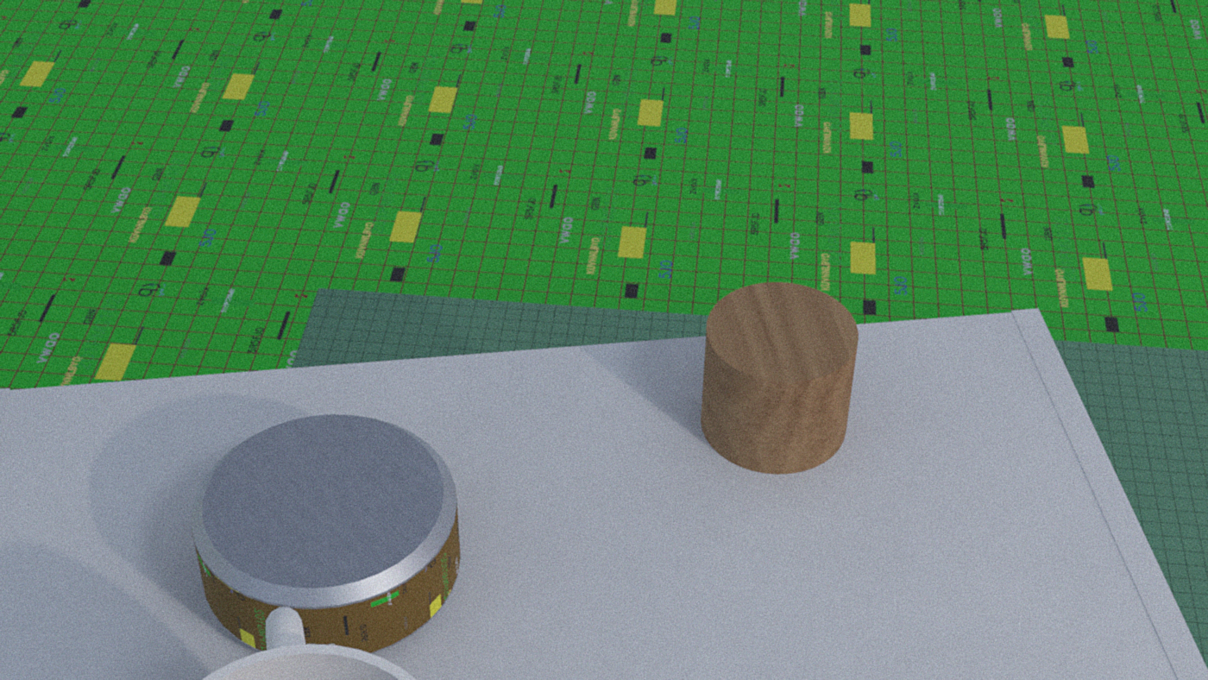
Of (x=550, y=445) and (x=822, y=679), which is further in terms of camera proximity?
(x=550, y=445)

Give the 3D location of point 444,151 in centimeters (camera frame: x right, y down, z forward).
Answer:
(-21.1, -25.0, 243.6)

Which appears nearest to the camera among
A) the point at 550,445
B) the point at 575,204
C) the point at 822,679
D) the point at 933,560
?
the point at 822,679

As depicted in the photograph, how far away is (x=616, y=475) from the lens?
0.65m

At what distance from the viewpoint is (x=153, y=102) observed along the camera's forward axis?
8.255 ft

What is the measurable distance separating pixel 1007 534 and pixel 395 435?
0.21m

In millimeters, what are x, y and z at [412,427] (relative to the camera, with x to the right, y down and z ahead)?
(-69, 32, 664)

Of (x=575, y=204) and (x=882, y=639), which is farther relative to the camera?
(x=575, y=204)

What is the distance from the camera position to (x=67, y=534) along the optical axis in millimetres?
623

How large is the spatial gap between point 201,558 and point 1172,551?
69.6 centimetres

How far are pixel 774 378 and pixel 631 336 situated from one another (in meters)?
0.61

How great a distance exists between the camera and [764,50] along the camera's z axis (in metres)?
2.63

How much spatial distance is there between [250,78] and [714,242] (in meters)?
0.73

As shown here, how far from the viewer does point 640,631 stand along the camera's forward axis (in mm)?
594

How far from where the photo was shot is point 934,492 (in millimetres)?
642

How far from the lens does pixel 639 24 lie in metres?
2.68

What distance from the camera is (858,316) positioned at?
2190 mm
